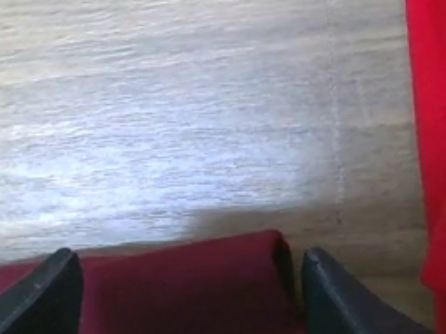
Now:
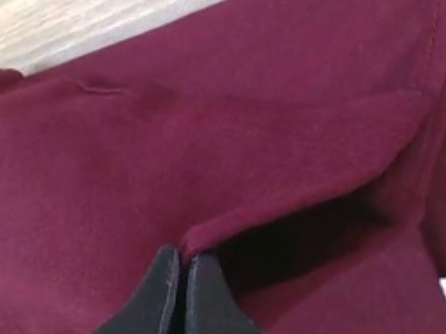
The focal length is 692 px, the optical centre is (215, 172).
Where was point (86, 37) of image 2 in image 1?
out of view
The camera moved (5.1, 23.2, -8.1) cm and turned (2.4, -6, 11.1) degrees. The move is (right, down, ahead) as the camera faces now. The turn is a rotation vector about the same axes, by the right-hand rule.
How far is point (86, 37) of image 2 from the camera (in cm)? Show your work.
In image 1: out of view, so can't triangulate
Estimated depth: about 28.4 cm
